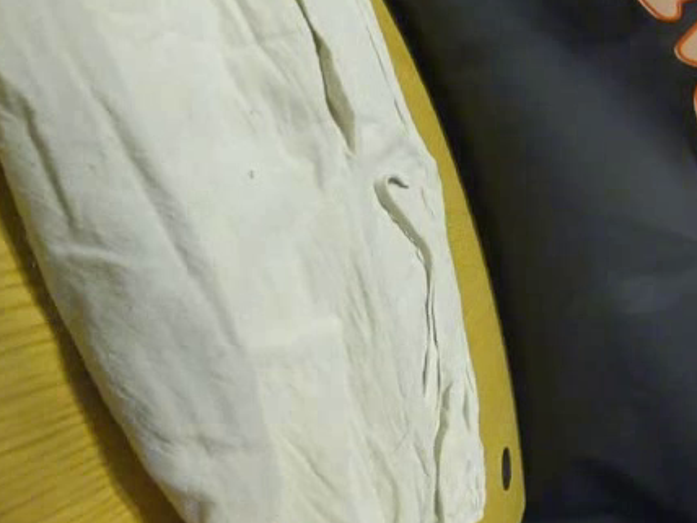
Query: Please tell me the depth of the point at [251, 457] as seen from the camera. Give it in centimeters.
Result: 12.9 centimeters.
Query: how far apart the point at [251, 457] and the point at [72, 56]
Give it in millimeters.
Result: 129 millimeters.
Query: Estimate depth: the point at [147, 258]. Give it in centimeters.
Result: 11.6 centimeters.
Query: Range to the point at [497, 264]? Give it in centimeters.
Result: 67.0 centimeters.
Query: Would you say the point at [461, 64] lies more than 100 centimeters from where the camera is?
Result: No.
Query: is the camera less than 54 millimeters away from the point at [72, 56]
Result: No.
